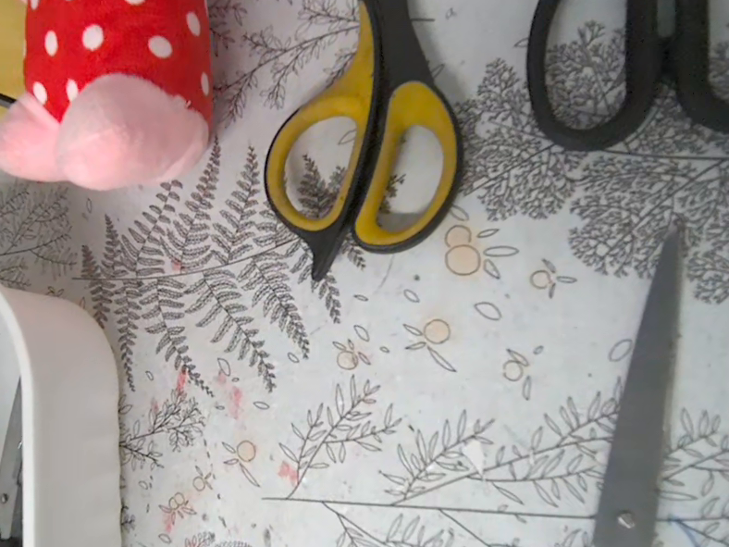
(1) Find the depth of point (639, 405).
1) 20.3 centimetres 2) 29.6 centimetres
Solution: 1)
(2) What's nearer the camera in this picture, point (9, 19) or point (76, 474)?
1) point (9, 19) 2) point (76, 474)
Solution: 2)
(3) Point (183, 528) is how far from point (76, 474)?
1) 5.4 centimetres 2) 3.5 centimetres
Solution: 1)
(4) From the camera, how far is point (264, 273)?
1) 12.0 centimetres 2) 25.0 centimetres 3) 2.8 centimetres 4) 5.8 centimetres
Solution: 2)
